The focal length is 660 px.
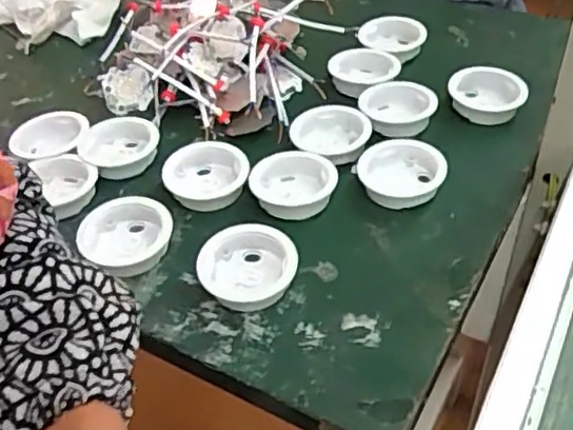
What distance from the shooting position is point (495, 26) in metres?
0.805

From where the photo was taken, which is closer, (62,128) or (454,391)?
(62,128)

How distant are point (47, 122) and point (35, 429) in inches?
17.63

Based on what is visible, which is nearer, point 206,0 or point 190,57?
point 190,57

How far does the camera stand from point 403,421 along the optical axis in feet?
1.366

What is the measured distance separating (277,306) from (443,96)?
0.312 metres

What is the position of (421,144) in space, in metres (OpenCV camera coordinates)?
(0.121, -0.063, 0.592)

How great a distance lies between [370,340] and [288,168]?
0.636ft

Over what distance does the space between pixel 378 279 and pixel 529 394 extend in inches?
5.71

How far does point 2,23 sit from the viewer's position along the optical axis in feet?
2.844

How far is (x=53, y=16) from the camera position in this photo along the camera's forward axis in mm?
829

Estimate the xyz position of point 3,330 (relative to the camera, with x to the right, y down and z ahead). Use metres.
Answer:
(-0.137, 0.056, 0.320)

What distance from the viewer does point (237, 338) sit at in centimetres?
47.2

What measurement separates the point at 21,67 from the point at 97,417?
2.020ft

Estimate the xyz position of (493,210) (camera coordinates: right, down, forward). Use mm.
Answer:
(175, -4, 559)

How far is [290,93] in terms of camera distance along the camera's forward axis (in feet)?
2.325

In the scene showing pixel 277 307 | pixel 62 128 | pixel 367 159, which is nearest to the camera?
pixel 277 307

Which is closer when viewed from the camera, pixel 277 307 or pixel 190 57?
pixel 277 307

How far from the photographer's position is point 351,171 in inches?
23.98

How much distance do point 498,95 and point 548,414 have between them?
0.386 meters

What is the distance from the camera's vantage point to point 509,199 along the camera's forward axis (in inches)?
22.52

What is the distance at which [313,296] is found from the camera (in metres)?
0.497

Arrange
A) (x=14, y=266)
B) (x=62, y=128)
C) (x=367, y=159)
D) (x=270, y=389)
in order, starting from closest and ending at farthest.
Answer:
(x=14, y=266) → (x=270, y=389) → (x=367, y=159) → (x=62, y=128)
